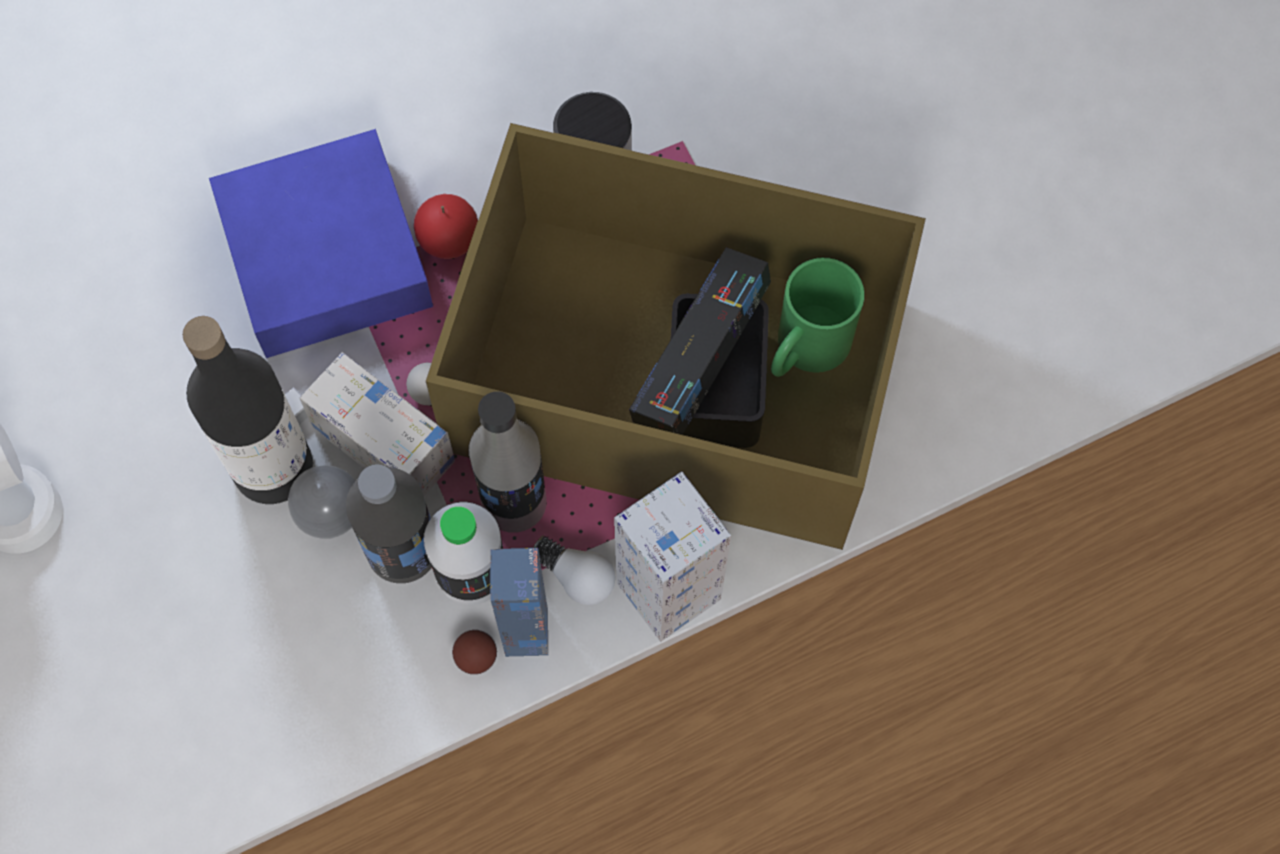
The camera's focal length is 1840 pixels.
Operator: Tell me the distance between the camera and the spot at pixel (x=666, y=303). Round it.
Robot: roughly 1.8 metres
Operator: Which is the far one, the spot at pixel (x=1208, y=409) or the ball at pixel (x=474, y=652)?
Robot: the spot at pixel (x=1208, y=409)
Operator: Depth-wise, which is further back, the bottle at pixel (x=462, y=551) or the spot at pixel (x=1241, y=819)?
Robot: the spot at pixel (x=1241, y=819)
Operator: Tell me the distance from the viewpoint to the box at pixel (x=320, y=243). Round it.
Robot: roughly 1.7 metres
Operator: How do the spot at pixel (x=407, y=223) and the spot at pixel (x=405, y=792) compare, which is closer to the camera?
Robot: the spot at pixel (x=407, y=223)
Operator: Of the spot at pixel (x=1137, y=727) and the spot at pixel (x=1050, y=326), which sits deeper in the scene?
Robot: the spot at pixel (x=1137, y=727)
